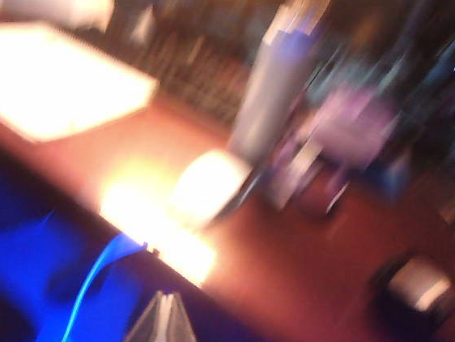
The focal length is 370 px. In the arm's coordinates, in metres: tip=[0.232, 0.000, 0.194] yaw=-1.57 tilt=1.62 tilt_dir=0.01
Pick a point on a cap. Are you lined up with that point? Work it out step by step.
Cap: pixel (415, 292)
Where the gripper would land, going straight down: below the picture
Gap right in the picture ≈ 0.233 m
Gap up in the picture ≈ 0.172 m
Picture right, in the arm's axes = (cos(yaw), sin(yaw)) = (cos(-1.57), sin(-1.57)) = (0.001, -1.000)
Picture up, in the arm's axes = (-sin(yaw), cos(yaw)) = (1.000, 0.001)
Move = gap right · picture right + gap up · picture up = 0.233 · (0.001, -1.000) + 0.172 · (1.000, 0.001) = (0.172, -0.233) m
New position = tip + move = (0.232, 0.000) + (0.172, -0.233) = (0.404, -0.233) m
Length of the move = √(0.172² + (-0.233)²) = 0.290 m
Lined up (within 0.02 m)? 0.290 ≥ 0.02, so no
